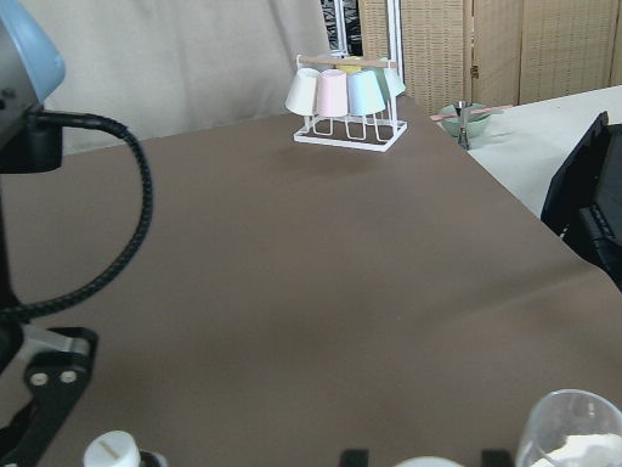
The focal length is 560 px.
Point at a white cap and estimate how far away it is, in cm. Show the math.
Pixel: (114, 449)
Endpoints: (88, 448), (137, 448)
Span in pixels = 137 - 88 = 49 px
Real span ≈ 3.0 cm
Distance from the camera = focal length * real span / span in pixels = 560 * 3.0 / 49 = 34.3 cm
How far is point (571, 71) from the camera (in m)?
2.328
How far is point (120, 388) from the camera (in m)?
0.678
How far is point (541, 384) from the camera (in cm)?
63.1
